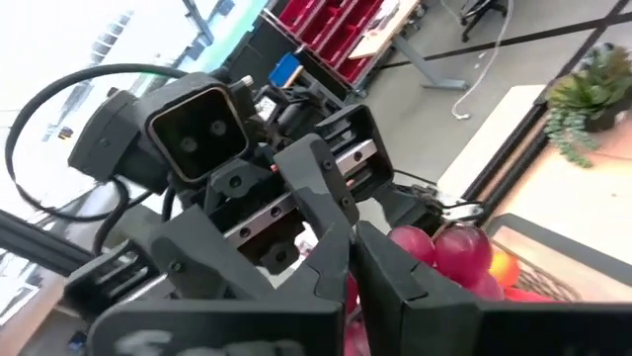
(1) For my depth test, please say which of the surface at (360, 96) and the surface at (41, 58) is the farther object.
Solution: the surface at (360, 96)
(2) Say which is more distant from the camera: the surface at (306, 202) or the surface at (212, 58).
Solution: the surface at (212, 58)
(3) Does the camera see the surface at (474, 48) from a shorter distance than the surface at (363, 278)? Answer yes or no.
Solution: no
